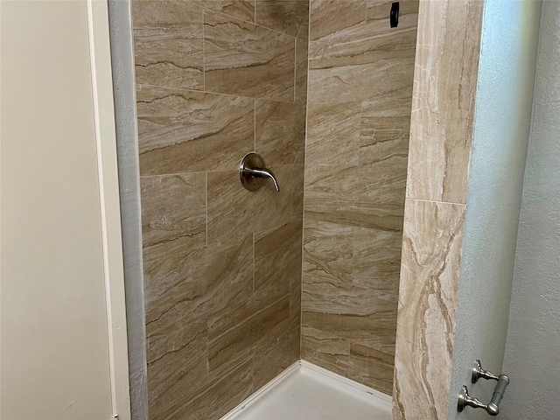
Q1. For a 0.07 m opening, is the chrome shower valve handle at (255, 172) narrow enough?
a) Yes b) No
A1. b) No

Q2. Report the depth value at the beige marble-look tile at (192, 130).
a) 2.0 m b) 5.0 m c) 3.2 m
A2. a) 2.0 m

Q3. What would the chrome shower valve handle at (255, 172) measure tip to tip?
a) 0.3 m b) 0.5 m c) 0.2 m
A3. c) 0.2 m

